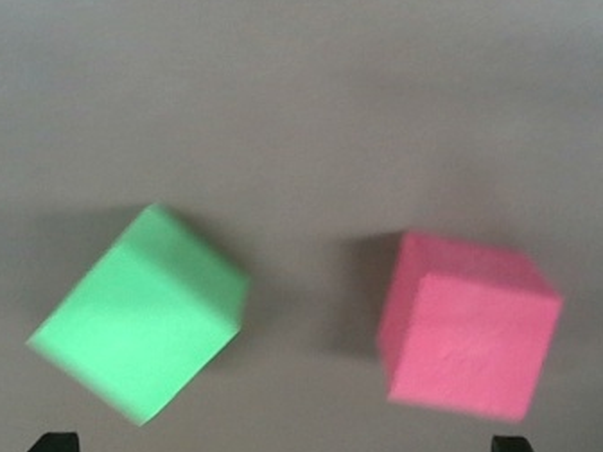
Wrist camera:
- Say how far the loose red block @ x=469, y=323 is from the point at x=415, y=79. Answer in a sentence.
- The direct distance between the loose red block @ x=469, y=323 and the point at x=415, y=79 works out to 0.115 m.
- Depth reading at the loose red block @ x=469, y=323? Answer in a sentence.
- Along the camera's viewing axis, the loose red block @ x=469, y=323 is 0.294 m out.
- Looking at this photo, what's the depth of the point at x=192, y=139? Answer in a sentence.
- The image puts the point at x=192, y=139 at a depth of 0.331 m.
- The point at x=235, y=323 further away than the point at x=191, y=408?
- No.
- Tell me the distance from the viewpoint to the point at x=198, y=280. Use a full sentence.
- The distance between the camera and the point at x=198, y=280 comes out to 0.310 m.
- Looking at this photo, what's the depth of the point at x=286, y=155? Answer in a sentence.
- The estimated depth of the point at x=286, y=155 from the camera is 0.333 m.
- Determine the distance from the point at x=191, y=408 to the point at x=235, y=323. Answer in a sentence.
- The point at x=191, y=408 and the point at x=235, y=323 sit about 0.098 m from each other.
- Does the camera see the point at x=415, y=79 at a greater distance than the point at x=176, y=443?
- No.
